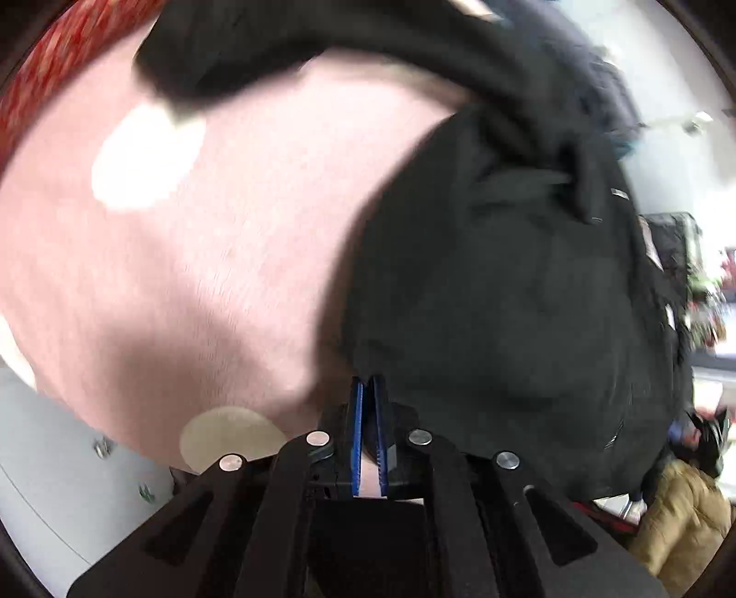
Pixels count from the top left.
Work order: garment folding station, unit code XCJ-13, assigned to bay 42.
How far back from the lens is the surface at column 397, row 246 in cm? A rough figure will do.
15 centimeters
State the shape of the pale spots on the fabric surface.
Round to oval
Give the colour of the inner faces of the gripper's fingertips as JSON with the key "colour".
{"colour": "blue"}
Is the black jacket at column 506, row 285 out past 36 centimeters from the camera? Answer yes or no.
no
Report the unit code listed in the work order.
XCJ-13
Would you say the surface at column 198, row 325 or the surface at column 341, row 462 is farther from the camera?
the surface at column 198, row 325
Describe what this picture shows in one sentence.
A two-fingered gripper is held over a dark garment lying on a pink surface with pale spots, with a cluttered room at the right edge.
How much distance lies between the surface at column 357, row 359 and the black jacket at column 506, row 285, point to point in cm? A rough figure will do.
11 centimeters
